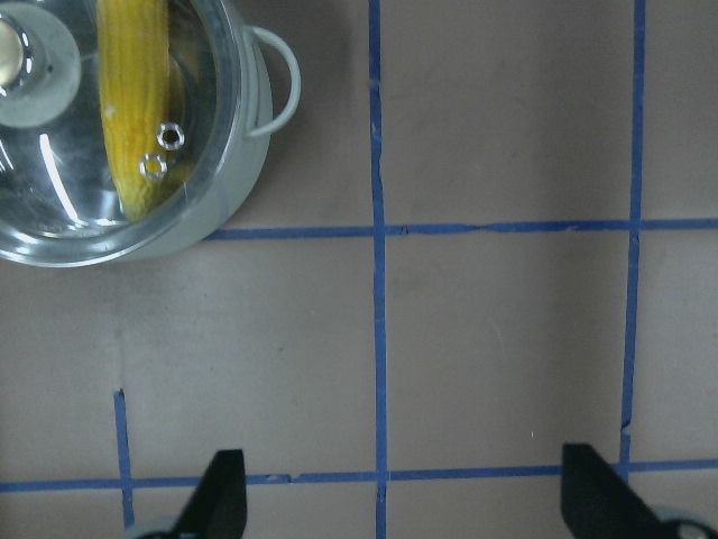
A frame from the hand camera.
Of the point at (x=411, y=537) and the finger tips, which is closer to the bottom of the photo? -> The point at (x=411, y=537)
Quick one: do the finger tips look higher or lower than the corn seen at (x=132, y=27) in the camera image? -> Lower
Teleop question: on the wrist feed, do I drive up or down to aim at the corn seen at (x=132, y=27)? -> Up
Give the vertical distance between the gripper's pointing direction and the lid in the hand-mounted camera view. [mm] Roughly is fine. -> Up 167 mm
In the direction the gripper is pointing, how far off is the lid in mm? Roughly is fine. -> About 224 mm
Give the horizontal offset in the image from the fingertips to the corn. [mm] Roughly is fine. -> Left 174 mm
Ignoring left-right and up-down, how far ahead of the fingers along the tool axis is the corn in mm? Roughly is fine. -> About 225 mm
